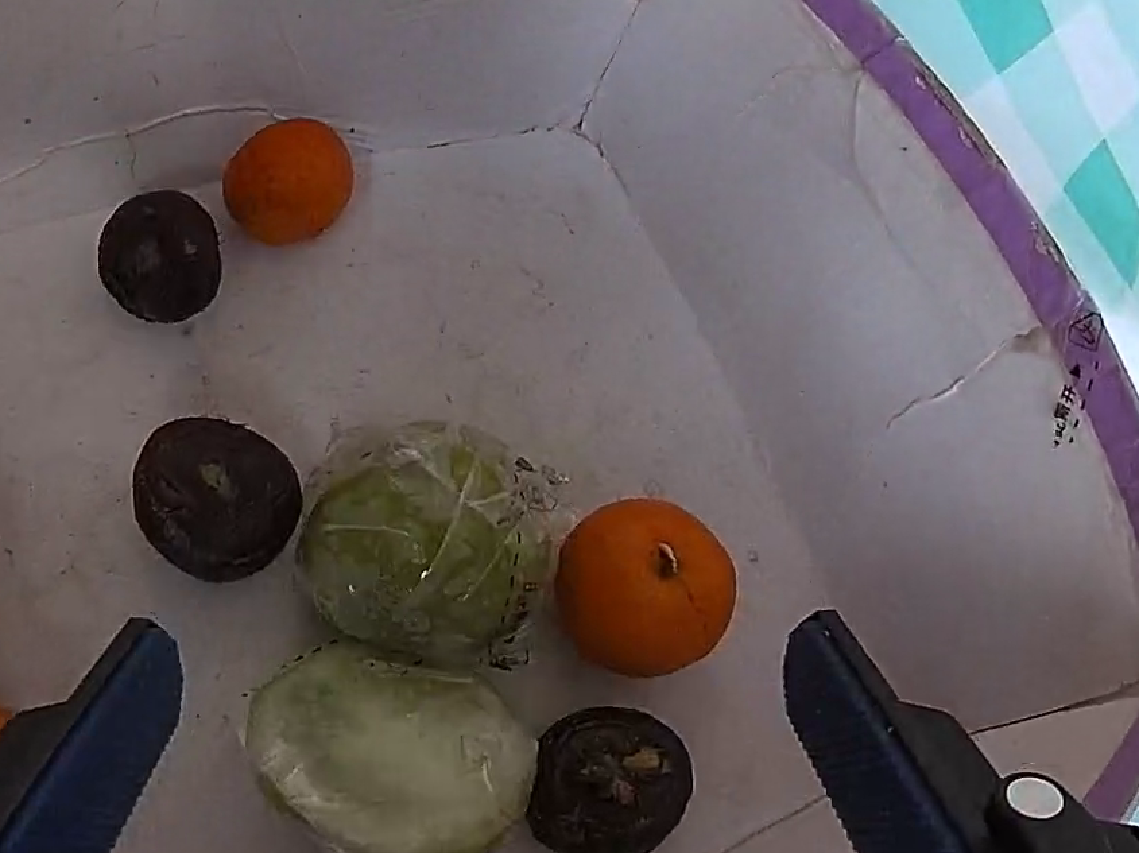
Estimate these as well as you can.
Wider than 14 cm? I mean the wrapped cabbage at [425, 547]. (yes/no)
no
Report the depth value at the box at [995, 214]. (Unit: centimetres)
Its depth is about 16.9 cm.
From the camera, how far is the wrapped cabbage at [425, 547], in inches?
I'd say 7.0 in.
